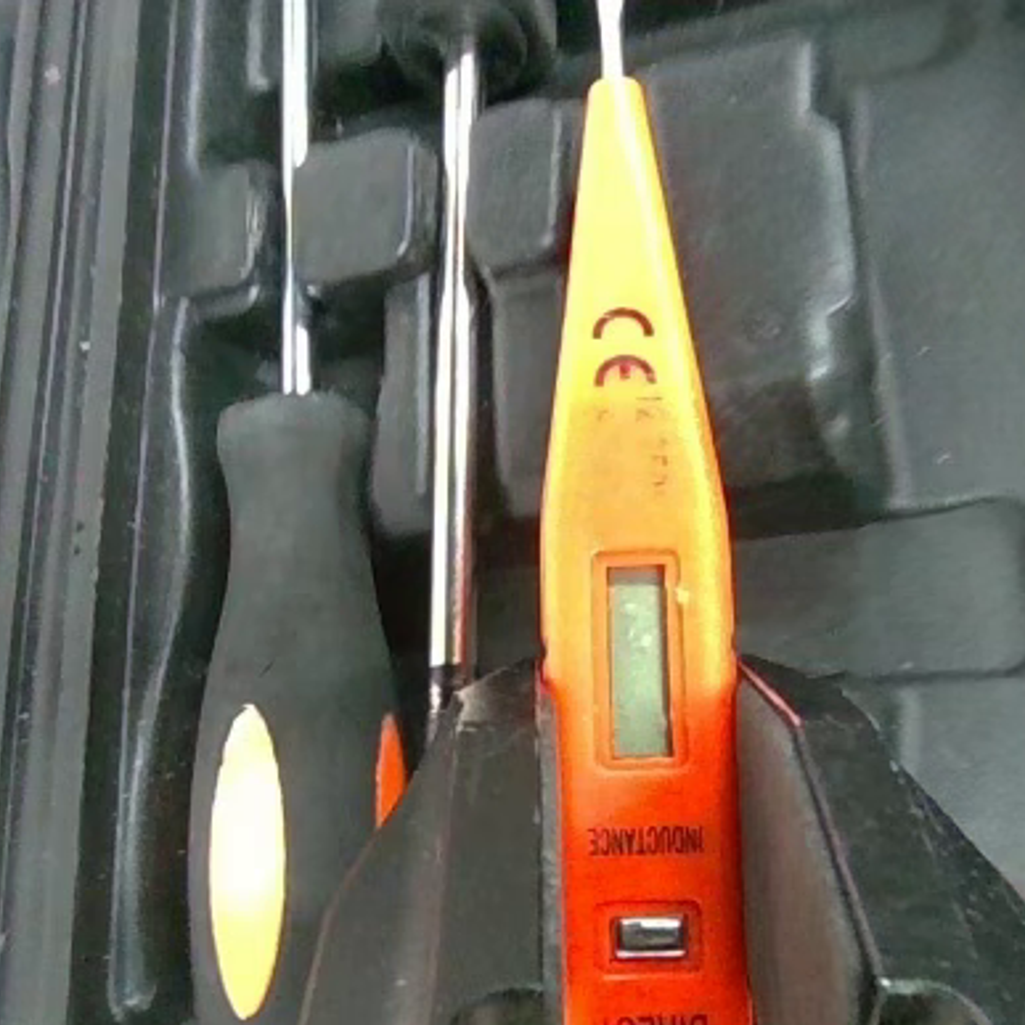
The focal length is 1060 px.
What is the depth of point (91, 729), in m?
0.114
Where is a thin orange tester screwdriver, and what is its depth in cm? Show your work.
Position in the image: (631, 666)
Edge pixels: (543, 609), (731, 601)
Apparent span = √((731 - 543)² + (609 - 601)²) = 188 px
Physical span ≈ 1.7 cm
Distance from the camera = focal length × physical span / apparent span = 1060 × 1.7 / 188 = 9.6 cm
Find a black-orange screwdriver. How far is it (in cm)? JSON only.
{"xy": [266, 878], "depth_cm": 10.7}
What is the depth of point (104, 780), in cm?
11.5
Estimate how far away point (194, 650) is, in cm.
12.2
